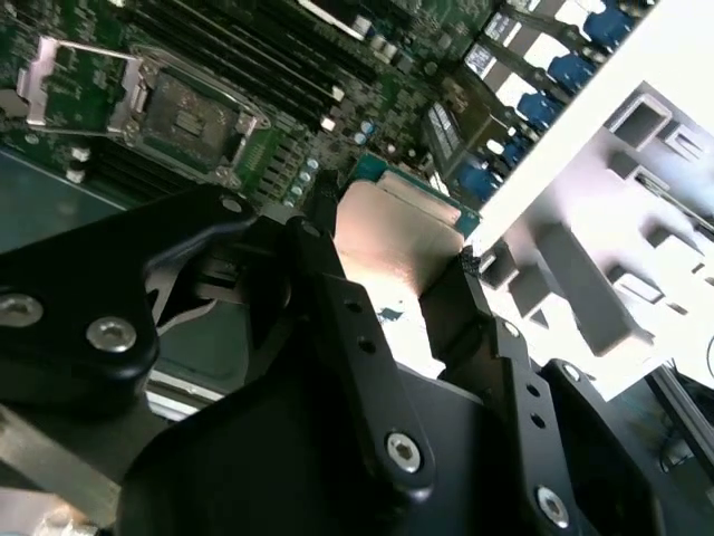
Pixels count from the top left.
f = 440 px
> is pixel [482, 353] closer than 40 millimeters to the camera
No.
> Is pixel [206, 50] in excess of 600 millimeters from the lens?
No.
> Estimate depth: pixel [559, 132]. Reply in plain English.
About 174 millimeters.
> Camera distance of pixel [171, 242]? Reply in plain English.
Roughly 85 millimeters from the viewpoint.
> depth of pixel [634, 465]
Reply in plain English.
Somewhere near 86 millimeters.
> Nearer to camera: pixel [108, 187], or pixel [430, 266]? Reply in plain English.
Pretty sure it's pixel [430, 266].
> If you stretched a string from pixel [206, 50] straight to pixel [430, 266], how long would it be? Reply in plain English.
About 239 millimeters, straight-line.
